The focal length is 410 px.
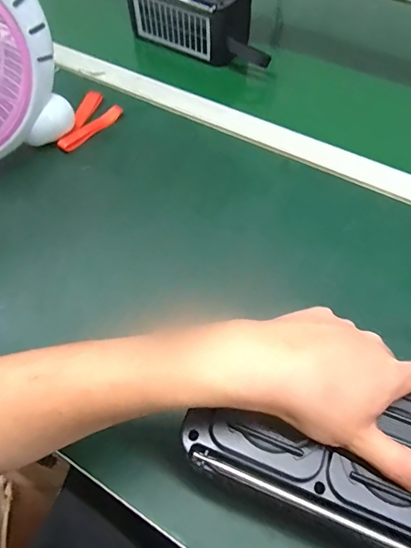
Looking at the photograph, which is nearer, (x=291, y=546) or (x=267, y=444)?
(x=267, y=444)

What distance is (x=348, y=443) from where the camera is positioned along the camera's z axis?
23.4cm

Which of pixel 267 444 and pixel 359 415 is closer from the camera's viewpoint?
pixel 359 415

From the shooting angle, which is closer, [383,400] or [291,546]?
[383,400]

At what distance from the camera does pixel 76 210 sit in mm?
468

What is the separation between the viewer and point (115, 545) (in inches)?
18.04

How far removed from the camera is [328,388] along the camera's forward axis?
0.739 ft

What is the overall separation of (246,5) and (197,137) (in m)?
0.239

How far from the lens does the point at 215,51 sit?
1.936 feet

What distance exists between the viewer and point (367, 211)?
45.1cm

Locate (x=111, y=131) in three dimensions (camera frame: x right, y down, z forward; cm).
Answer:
(-12.2, -18.5, 52.8)

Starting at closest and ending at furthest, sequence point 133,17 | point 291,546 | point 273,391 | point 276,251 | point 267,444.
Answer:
point 273,391, point 267,444, point 291,546, point 276,251, point 133,17

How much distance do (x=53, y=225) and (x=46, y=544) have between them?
353 millimetres

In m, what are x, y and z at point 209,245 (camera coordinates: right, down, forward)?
(0.005, -0.031, 0.451)

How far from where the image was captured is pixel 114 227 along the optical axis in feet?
1.541

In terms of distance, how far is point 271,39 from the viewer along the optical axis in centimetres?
108.7

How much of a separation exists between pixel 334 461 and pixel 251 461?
0.160ft

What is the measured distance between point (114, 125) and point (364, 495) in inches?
19.06

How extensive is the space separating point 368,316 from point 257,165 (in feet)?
0.694

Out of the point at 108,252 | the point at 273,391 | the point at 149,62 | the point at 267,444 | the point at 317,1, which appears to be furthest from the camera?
the point at 317,1

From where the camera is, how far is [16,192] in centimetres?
47.3

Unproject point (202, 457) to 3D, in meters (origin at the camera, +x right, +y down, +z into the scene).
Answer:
(-0.002, 0.112, 0.257)

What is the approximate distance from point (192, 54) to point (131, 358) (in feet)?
1.755
